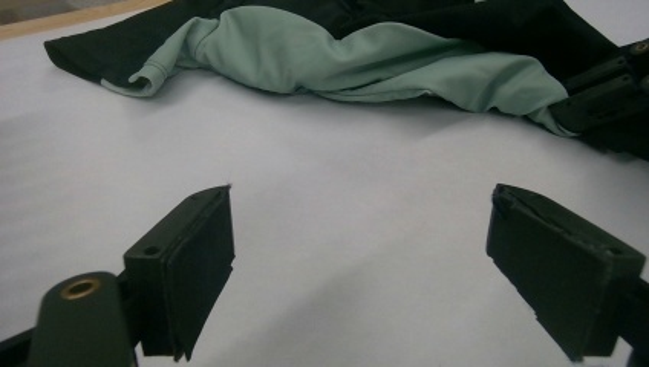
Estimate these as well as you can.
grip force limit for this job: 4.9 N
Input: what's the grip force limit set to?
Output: 4.9 N
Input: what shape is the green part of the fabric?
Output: It's a long, rumpled strip with wavy folds.
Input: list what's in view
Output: gripper jaws, dark and green fabric, white surface, another dark gripper-like part
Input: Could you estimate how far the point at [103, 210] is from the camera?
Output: 0.173 m
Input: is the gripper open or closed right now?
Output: The gripper is open, with a wide gap between its jaws.
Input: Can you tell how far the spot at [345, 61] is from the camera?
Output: 0.213 m
